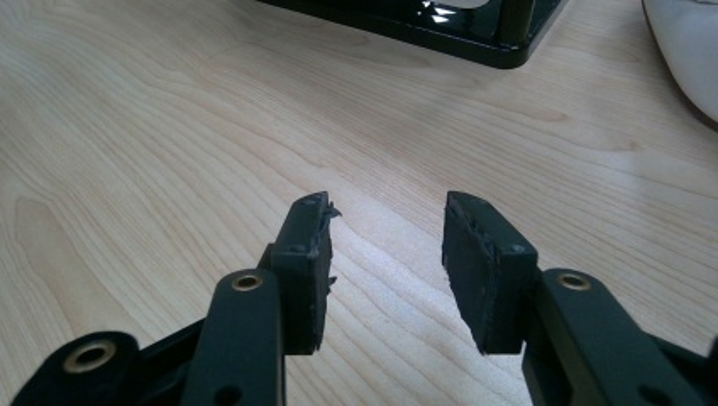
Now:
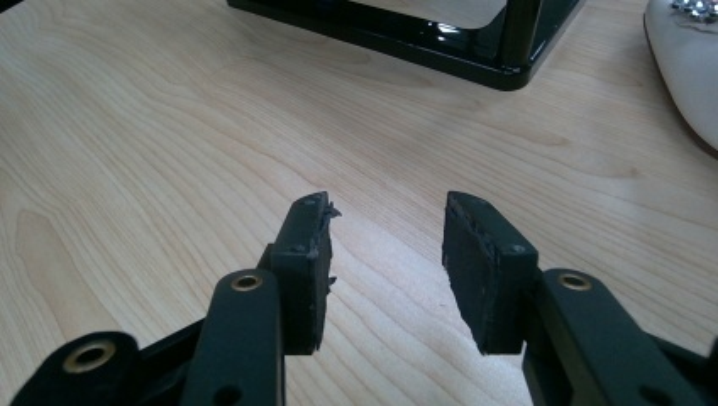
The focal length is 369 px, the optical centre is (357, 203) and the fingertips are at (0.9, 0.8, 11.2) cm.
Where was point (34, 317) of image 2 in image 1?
[37, 301]
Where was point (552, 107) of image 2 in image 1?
[551, 84]
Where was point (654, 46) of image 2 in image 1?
[652, 22]
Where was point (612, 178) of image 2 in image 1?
[611, 151]
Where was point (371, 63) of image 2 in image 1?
[369, 45]
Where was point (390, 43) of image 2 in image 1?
[387, 24]
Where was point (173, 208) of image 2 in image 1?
[173, 192]
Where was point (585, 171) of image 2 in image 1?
[584, 146]
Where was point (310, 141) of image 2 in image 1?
[310, 122]
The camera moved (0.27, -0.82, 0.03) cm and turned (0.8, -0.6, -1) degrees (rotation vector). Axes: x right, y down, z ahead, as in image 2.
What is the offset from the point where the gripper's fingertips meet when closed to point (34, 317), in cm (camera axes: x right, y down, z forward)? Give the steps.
In image 1: (37, 301)
Lens distortion: small
With the camera's turn undone = (37, 301) rotated by (-0.8, 0.6, 1) degrees = (41, 300)
Disparity in y = 300 - 317 = -17 px
Pixels from centre = 300 - 203 = 97 px
Depth = (focal length * move down - pixels from centre * move ahead) / disparity = (369 * (-0.82) - 97 * 0.03) / (-17) = (-302.58 - 2.91) / (-17) = -305.49 / (-17) = 18.0 cm
Right of the camera = (x - centre x) * depth / focal length = (34 - 357) * 18.0 / 369 = -15.8 cm
Down from the camera = (y - centre y) * depth / focal length = (317 - 203) * 18.0 / 369 = 5.6 cm
Offset = (right, down, depth) - fingertips = (-15.8, 5.6, 18.0) - (0.9, 0.8, 11.2) = (-16.7, 4.8, 6.8) cm
Would the fingertips close on that exact spot? no
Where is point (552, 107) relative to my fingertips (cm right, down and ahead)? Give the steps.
In image 1: (551, 84)
Lens distortion: small
With the camera's turn undone = (551, 84) rotated by (-0.8, 0.6, 1) degrees = (557, 92)
Disparity in y = 92 - 107 = -15 px
Pixels from centre = 92 - 203 = -111 px
Depth = (focal length * move down - pixels from centre * move ahead) / disparity = (369 * (-0.82) - (-111) * 0.03) / (-15) = (-302.58 - (-3.33)) / (-15) = -299.25 / (-15) = 19.9 cm
Right of the camera ≈ 10.6 cm
Down from the camera ≈ -5.3 cm
Offset = (right, down, depth) - fingertips = (10.6, -5.3, 19.9) - (0.9, 0.8, 11.2) = (9.7, -6.1, 8.7) cm
Would the fingertips close on that exact spot? no
